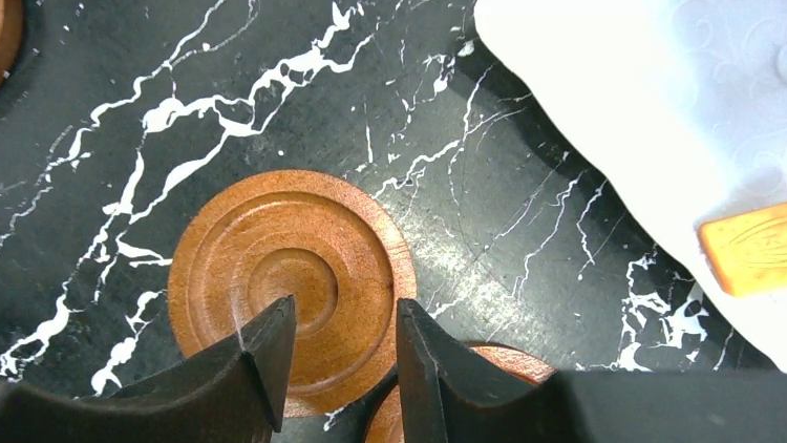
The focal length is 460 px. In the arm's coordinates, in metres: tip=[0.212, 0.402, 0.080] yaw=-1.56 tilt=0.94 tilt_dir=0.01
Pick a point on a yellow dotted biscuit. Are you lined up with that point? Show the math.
Yellow dotted biscuit: pixel (756, 244)
Going straight down, the gripper lands at: (346, 301)
Offset right in the picture ≈ 0.177 m
Offset up in the picture ≈ 0.024 m
Picture right, in the arm's axes = (cos(yaw), sin(yaw)) = (cos(-1.56), sin(-1.56)) = (0.011, -1.000)
Picture up, in the arm's axes = (-sin(yaw), cos(yaw)) = (1.000, 0.011)
Move = offset right × picture right + offset up × picture up = 0.177 × (0.011, -1.000) + 0.024 × (1.000, 0.011) = (0.026, -0.177) m
New position = tip + move = (0.212, 0.402) + (0.026, -0.177) = (0.238, 0.225) m
Distance to move = √(0.026² + (-0.177)²) = 0.179 m
Lined up (within 0.02 m)? 0.179 ≥ 0.02, so no
